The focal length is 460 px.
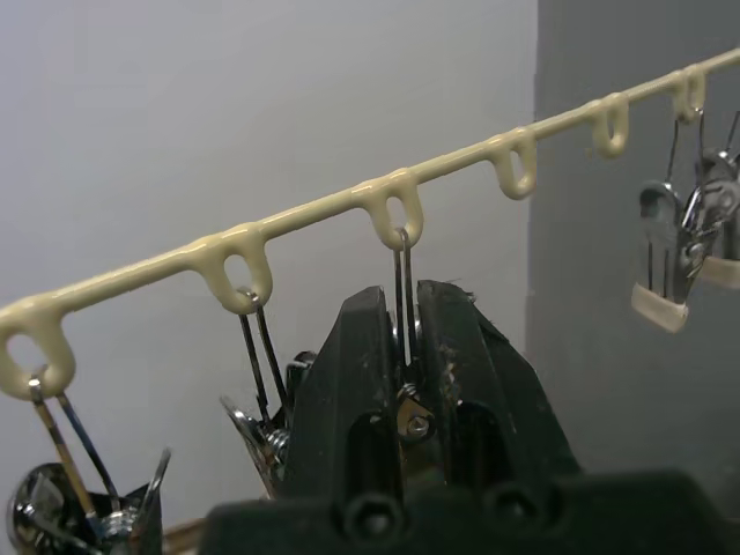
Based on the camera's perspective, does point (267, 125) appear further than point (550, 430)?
Yes

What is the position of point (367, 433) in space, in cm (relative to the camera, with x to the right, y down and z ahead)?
(-0.2, 2.3, 6.6)

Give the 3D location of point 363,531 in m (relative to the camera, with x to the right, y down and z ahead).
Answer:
(-0.002, 0.031, 0.055)

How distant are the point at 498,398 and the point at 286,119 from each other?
44.2 centimetres

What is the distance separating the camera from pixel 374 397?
70 millimetres

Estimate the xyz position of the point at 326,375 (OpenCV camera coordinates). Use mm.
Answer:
(-9, 16, 75)

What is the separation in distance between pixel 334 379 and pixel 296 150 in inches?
16.92

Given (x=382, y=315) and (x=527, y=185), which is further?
(x=527, y=185)

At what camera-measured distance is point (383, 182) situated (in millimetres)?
97

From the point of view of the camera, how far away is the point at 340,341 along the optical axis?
0.269ft

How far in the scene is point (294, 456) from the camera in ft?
0.219

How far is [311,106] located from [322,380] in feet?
1.428

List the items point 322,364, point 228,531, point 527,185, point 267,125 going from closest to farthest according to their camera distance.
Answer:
point 228,531 < point 322,364 < point 527,185 < point 267,125

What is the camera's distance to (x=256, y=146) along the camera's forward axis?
455mm

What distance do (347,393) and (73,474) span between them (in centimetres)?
12.4

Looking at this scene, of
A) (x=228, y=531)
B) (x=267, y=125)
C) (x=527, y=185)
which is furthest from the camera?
(x=267, y=125)

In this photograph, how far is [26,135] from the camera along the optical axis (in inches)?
15.48

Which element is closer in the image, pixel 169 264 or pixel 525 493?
pixel 525 493

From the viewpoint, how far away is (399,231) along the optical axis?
0.349 ft

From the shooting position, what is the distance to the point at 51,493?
0.495 feet

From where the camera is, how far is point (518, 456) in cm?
6.3

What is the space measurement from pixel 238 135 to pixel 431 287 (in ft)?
1.330
